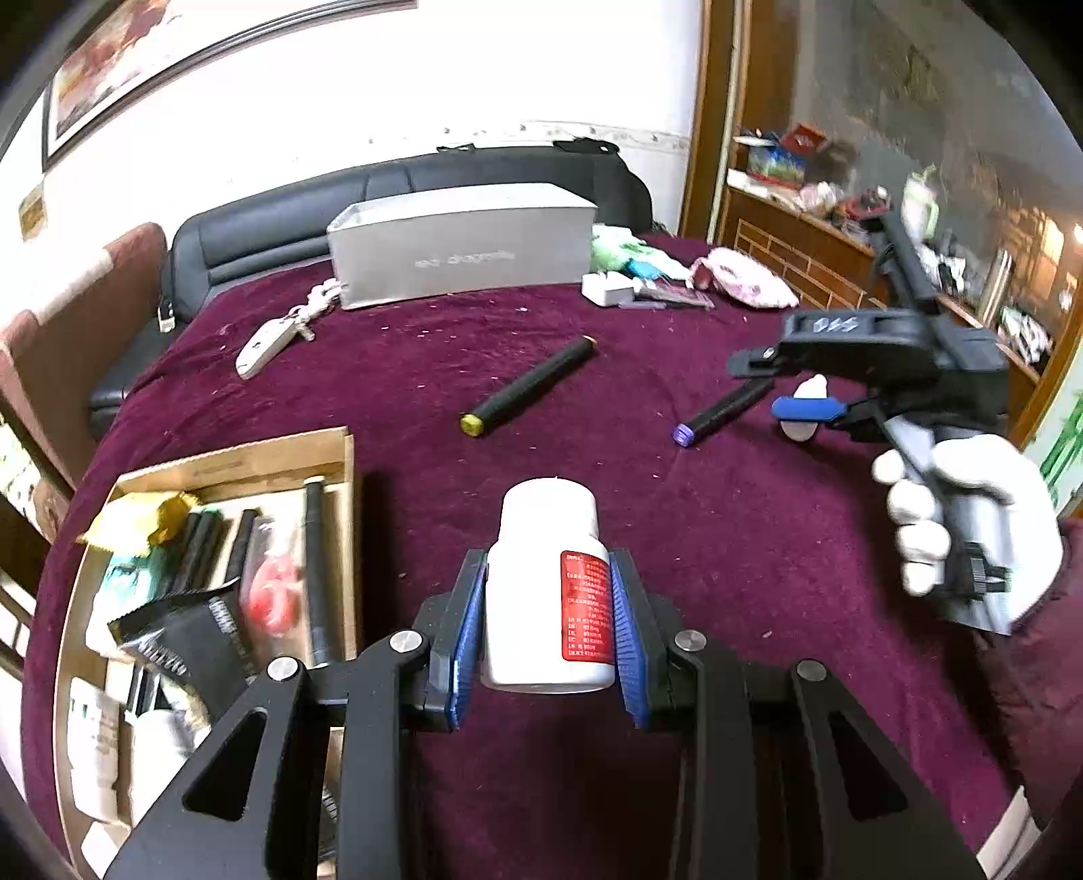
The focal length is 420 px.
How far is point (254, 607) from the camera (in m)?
0.16
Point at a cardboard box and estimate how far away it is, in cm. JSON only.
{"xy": [264, 474], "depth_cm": 21.0}
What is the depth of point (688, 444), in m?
0.27
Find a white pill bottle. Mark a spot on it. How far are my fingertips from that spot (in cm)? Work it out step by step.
Where the fingertips would meet: pixel (540, 566), depth ~ 13.1 cm
White pill bottle: pixel (547, 585), depth ~ 9.4 cm
Forward = object depth - fingertip depth = 9.4 - 13.1 = -3.7 cm
Right of the fingertips ~ 0.2 cm
Down from the fingertips ~ -0.5 cm
Straight-line distance = sqrt(forward**2 + right**2 + down**2) = sqrt((-3.7)**2 + 0.2**2 + (-0.5)**2) = 3.7 cm
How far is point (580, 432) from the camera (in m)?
0.28
